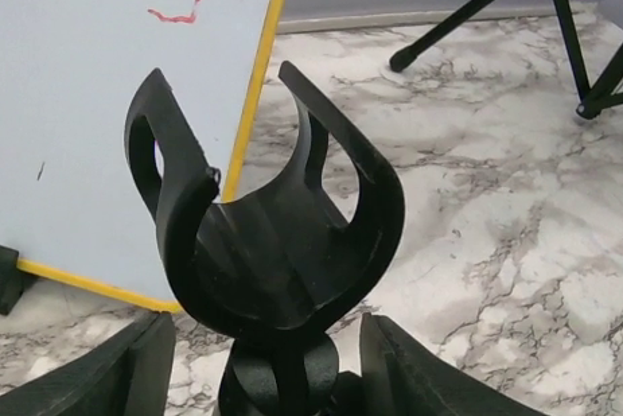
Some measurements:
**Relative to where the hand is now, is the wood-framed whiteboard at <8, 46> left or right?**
Left, that's it.

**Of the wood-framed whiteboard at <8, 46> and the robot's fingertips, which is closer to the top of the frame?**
The wood-framed whiteboard at <8, 46> is nearer the top of the frame than the robot's fingertips.

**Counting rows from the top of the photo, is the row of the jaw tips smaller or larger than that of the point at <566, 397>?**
The row number is smaller for the jaw tips.

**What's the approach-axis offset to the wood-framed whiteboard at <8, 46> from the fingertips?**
The wood-framed whiteboard at <8, 46> is 17.4 centimeters ahead.

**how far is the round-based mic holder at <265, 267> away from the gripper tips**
That's about 4.1 centimeters.

